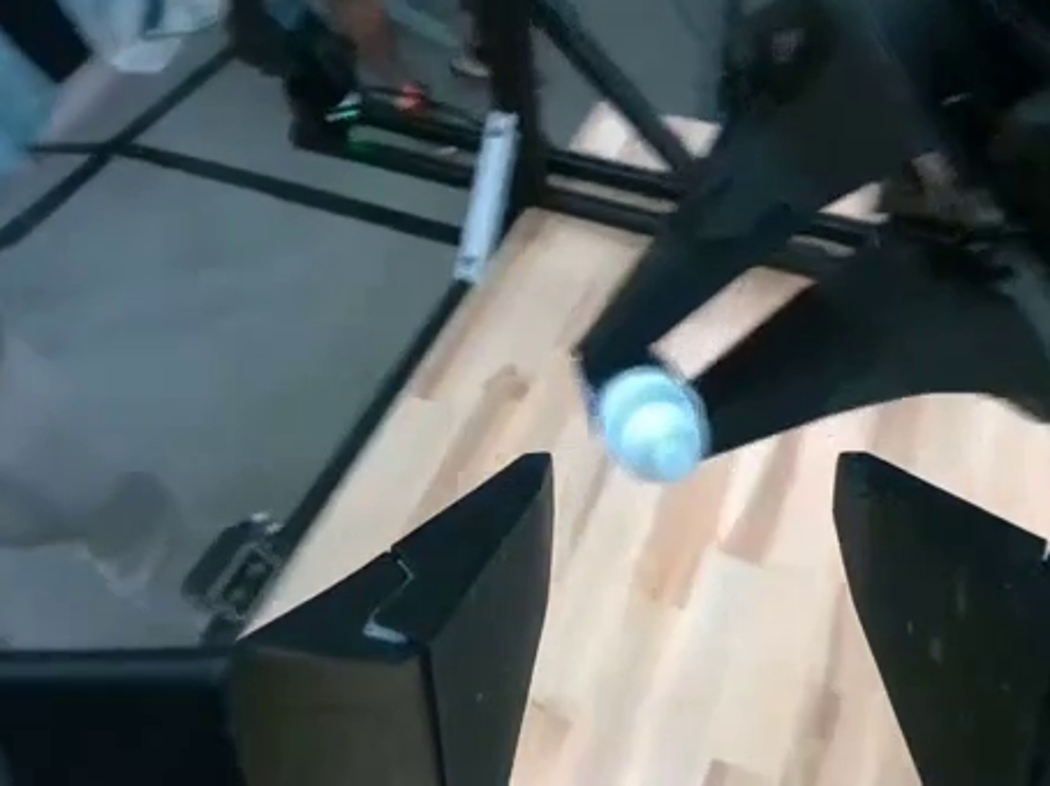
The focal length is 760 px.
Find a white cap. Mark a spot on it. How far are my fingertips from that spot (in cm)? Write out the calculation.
Where the fingertips would meet: at (710, 492), depth: about 10.9 cm
White cap: at (651, 408), depth: about 12.9 cm
Forward = object depth - fingertip depth = 12.9 - 10.9 = 2.0 cm
Right of the fingertips: about -0.8 cm
Down from the fingertips: about -1.1 cm
Total distance = sqrt(forward^2 + right^2 + down^2) = sqrt(2.0^2 + (-0.8)^2 + (-1.1)^2) = 2.4 cm
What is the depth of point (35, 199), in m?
2.021
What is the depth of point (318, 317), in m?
1.778
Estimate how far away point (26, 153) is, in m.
2.118
